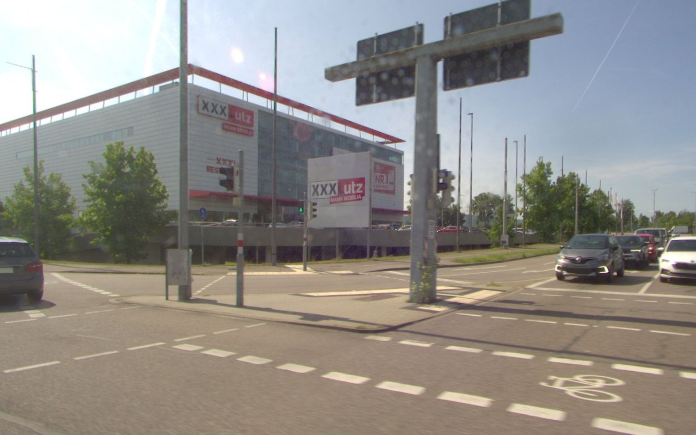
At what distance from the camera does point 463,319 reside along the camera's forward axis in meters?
8.74

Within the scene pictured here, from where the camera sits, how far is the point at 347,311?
31.3ft

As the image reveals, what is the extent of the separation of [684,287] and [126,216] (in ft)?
101

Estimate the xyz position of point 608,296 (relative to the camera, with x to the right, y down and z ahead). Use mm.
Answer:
(6906, 2005, 11524)

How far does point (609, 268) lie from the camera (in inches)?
551

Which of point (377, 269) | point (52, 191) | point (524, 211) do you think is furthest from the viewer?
point (524, 211)

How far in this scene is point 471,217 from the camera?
49.8 metres

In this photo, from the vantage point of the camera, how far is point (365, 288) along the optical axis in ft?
45.1

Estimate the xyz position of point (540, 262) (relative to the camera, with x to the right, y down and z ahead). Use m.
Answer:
(11.78, 2.63, 26.98)

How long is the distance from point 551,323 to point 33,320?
380 inches

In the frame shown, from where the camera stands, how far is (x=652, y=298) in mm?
10884

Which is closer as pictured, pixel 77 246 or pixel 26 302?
pixel 26 302

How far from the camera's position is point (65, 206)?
133ft

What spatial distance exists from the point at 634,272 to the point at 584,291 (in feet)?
25.9

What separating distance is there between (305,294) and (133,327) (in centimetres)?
510

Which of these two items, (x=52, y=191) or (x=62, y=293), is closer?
(x=62, y=293)

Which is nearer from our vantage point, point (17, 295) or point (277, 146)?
point (17, 295)

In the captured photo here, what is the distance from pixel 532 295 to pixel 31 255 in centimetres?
1242

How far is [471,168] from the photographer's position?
164 ft

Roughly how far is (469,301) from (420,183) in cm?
306

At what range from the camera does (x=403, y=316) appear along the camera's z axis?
883cm

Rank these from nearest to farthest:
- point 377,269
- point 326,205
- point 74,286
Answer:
point 74,286 < point 377,269 < point 326,205

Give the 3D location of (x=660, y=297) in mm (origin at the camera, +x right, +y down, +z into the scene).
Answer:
(7991, 1974, 11051)
